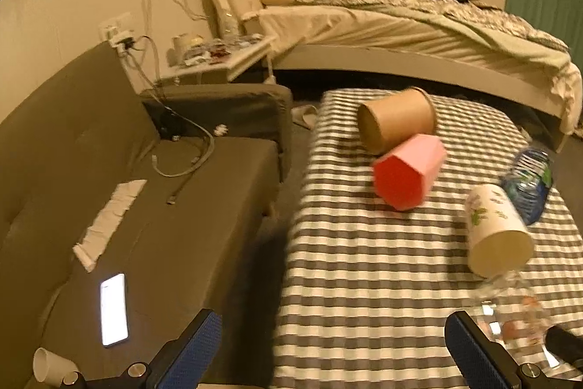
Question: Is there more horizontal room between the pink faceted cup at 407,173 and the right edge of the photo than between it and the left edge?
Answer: no

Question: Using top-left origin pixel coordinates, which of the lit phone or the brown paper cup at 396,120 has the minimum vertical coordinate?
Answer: the brown paper cup

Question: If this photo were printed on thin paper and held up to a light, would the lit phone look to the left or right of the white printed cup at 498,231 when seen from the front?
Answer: left

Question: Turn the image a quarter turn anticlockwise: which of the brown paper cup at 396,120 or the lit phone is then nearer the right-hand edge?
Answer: the lit phone

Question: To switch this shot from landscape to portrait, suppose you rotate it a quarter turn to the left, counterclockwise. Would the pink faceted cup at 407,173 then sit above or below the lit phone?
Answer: above

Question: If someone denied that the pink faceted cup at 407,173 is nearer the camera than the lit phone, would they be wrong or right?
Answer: wrong

